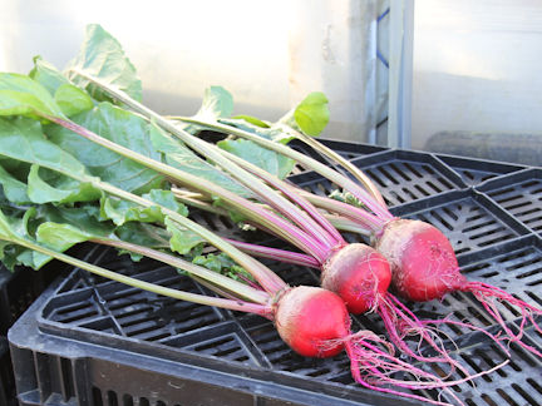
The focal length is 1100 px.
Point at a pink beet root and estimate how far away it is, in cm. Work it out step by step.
Position in the image: (419, 260)
Endpoints: (388, 223), (448, 292)
Size in the image = sqrt((448 - 388)^2 + (292 - 223)^2) = 91 px
Physical size: about 8.0 cm
Distance from the camera = focal length * physical size / size in the image = 1100 * 8.0 / 91 = 96.7 cm
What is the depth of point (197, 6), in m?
1.376
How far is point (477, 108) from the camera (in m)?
1.268
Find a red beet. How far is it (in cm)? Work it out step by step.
Position in the image: (313, 321)
Endpoints: (279, 300), (344, 342)
Size in the image = sqrt((344 - 279)^2 + (342 - 300)^2) = 77 px
Physical size: about 6.5 cm
Distance from the camera = focal length * physical size / size in the image = 1100 * 6.5 / 77 = 92.9 cm
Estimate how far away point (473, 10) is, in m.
1.215
